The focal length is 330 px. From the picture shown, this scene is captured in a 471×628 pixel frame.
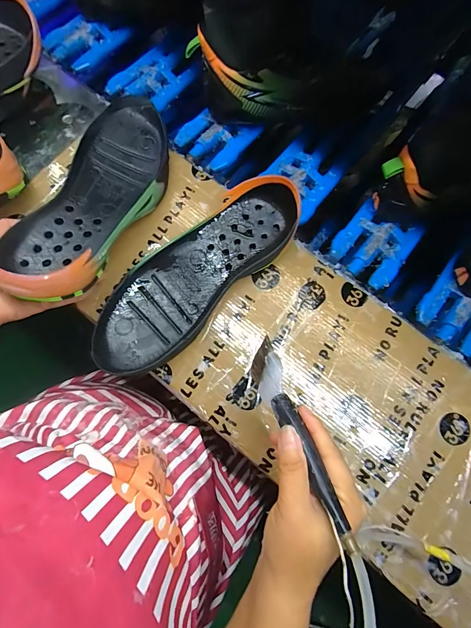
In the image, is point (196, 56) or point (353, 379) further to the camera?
point (196, 56)

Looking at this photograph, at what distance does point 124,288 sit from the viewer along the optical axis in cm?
37.0

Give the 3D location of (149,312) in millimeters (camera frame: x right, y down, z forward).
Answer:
(-96, -1, 374)

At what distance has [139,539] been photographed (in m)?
0.204

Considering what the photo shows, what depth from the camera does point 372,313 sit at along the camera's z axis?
39.5cm

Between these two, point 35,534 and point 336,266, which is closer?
point 35,534

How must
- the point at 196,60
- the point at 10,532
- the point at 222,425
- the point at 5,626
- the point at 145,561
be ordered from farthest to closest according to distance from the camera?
1. the point at 196,60
2. the point at 222,425
3. the point at 145,561
4. the point at 10,532
5. the point at 5,626

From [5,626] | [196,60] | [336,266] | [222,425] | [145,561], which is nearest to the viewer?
[5,626]

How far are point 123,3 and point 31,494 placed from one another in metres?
0.666

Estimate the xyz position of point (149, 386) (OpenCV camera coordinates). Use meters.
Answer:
(-0.137, 0.116, 0.533)

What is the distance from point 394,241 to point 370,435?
10.38 inches

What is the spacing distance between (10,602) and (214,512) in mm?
247

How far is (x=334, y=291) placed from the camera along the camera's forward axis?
0.403 meters

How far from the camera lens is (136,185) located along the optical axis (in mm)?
411

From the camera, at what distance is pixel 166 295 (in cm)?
38.2

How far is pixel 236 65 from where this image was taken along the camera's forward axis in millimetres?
425

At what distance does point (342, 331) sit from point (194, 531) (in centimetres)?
25.6

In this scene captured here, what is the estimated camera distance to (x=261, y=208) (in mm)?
397

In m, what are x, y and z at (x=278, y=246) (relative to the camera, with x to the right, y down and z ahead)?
(0.048, -0.075, 0.374)

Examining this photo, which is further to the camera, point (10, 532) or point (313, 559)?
point (313, 559)

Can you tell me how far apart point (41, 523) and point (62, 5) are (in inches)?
29.75

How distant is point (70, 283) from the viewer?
32.3cm

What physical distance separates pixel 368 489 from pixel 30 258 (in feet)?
1.381
